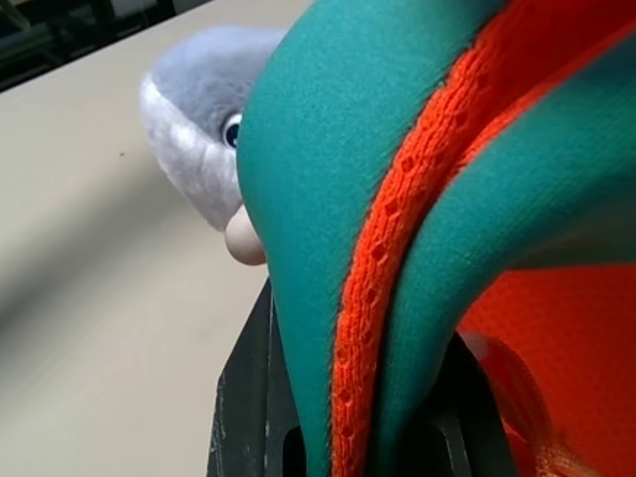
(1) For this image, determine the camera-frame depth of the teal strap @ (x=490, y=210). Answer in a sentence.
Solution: The teal strap @ (x=490, y=210) appears at a camera distance of 60 mm.
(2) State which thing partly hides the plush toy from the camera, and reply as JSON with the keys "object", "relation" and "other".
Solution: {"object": "teal and orange fabric", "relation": "in front of", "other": "grey and white plush toy"}
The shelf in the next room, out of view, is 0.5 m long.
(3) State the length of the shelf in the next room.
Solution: The shelf in the next room is 0.5 m long.
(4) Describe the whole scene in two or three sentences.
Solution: A folded piece of teal and bright orange fabric fills much of the view, with black gripper parts at the bottom. Behind it, a grey and white plush toy with a round eye peeks out above a pale, plain surface. A dark area is visible in the top left corner.
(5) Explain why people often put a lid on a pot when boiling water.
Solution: A lid traps heat and steam, so the water boils sooner.
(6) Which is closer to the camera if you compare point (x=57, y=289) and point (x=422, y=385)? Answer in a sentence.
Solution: Between point (x=57, y=289) and point (x=422, y=385), the one that comes first in depth is point (x=422, y=385).
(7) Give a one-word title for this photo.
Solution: Peekaboo
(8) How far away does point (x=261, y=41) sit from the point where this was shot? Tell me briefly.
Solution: Judging by eye, point (x=261, y=41) is 143 mm from the camera.
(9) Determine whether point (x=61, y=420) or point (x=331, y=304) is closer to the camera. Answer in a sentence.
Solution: Between point (x=61, y=420) and point (x=331, y=304), the one that comes first in depth is point (x=331, y=304).
